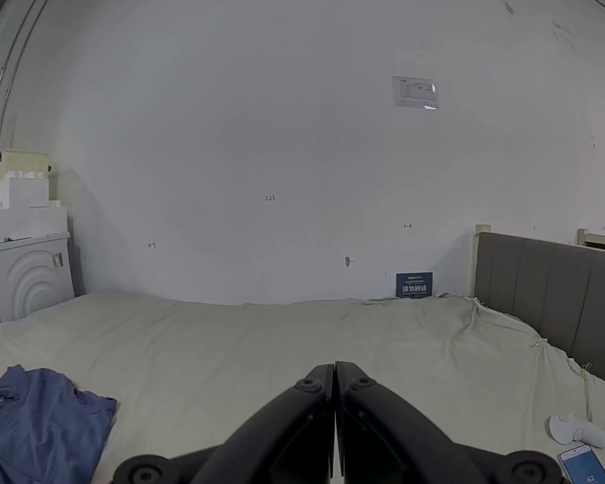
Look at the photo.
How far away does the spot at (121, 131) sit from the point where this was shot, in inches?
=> That's 48.6 in.
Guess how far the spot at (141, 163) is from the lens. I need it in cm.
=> It's roughly 123.9 cm from the lens.
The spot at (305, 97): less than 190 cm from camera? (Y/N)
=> Y
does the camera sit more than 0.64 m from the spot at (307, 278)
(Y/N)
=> Y
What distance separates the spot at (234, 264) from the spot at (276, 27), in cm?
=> Approximately 120.9 cm.
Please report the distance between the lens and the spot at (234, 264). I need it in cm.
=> About 123.0 cm from the camera.
